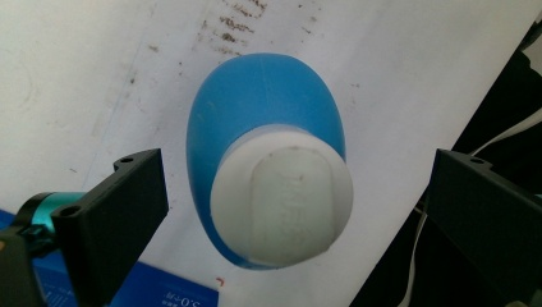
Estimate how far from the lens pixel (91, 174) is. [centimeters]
23.7 centimeters

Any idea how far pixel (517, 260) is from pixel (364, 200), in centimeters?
21.3 centimeters

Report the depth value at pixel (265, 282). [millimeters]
282 millimeters

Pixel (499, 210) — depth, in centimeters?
7.0 centimeters

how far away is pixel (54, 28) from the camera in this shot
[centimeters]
20.9 centimeters

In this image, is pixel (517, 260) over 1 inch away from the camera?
yes

